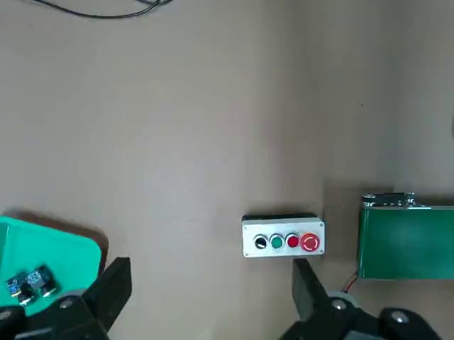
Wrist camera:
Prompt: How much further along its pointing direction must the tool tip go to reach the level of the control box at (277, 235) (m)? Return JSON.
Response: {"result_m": 0.398}

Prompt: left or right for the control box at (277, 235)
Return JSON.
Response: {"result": "right"}

